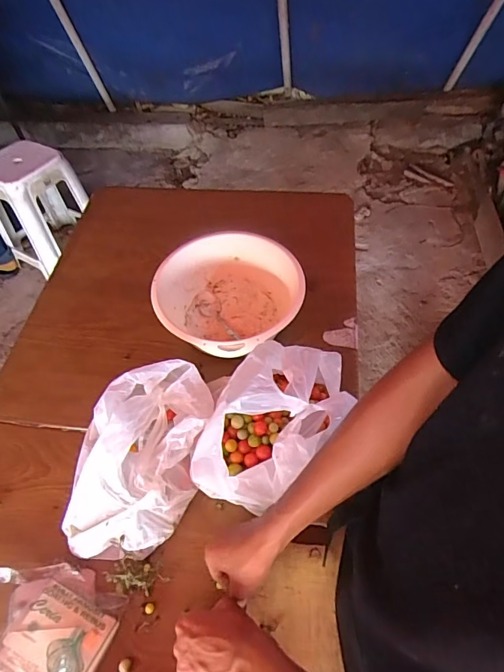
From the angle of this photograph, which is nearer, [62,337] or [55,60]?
[62,337]

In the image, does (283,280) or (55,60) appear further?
(55,60)

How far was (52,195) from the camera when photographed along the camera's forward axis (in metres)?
1.98

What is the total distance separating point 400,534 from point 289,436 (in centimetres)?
22.0

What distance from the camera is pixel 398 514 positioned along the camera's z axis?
333 millimetres

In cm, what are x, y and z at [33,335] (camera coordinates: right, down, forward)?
(-40.0, -0.1, 80.2)

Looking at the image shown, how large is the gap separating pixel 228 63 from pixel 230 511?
91.18 inches

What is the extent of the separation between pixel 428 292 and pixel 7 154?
176.6 cm

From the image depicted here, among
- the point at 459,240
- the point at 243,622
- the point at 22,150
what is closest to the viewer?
the point at 243,622

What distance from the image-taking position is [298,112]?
251.8 centimetres

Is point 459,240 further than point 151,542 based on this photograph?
Yes

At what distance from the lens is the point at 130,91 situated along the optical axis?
2444 millimetres

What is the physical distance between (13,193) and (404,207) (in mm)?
1738

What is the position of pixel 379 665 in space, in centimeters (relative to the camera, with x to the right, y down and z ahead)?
(9.4, 24.5, 32.6)

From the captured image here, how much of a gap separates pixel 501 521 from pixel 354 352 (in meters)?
0.54

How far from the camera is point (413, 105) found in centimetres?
244.1

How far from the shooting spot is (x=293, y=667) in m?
0.37

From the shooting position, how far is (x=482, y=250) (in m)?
1.97

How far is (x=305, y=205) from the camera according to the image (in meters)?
0.97

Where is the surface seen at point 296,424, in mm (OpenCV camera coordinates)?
(55, 109, 542)

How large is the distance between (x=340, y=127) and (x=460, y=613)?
262.0 cm

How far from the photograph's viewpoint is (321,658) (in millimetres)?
503

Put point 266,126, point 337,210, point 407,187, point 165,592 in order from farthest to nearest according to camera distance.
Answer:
1. point 266,126
2. point 407,187
3. point 337,210
4. point 165,592
